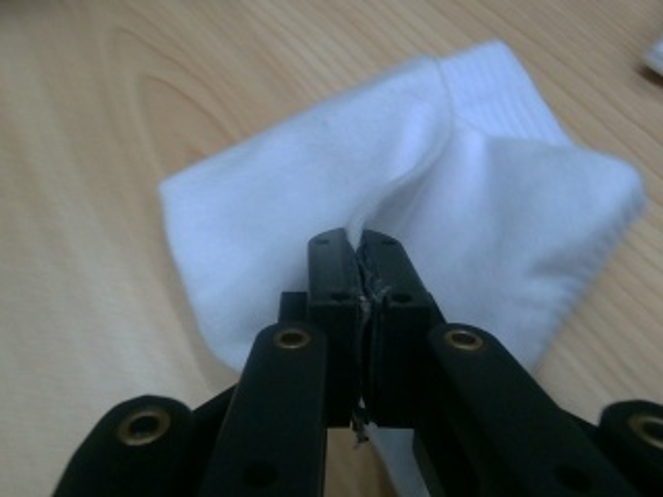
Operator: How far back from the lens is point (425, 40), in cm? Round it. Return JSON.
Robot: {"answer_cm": 17}
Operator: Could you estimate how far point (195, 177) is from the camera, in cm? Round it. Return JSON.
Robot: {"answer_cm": 12}
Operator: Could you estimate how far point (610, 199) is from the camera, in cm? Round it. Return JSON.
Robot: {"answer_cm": 11}
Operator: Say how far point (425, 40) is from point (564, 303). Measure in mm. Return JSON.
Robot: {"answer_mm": 111}
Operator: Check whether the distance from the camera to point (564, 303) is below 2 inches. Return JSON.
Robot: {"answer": false}
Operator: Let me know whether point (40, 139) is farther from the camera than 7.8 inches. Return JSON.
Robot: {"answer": false}
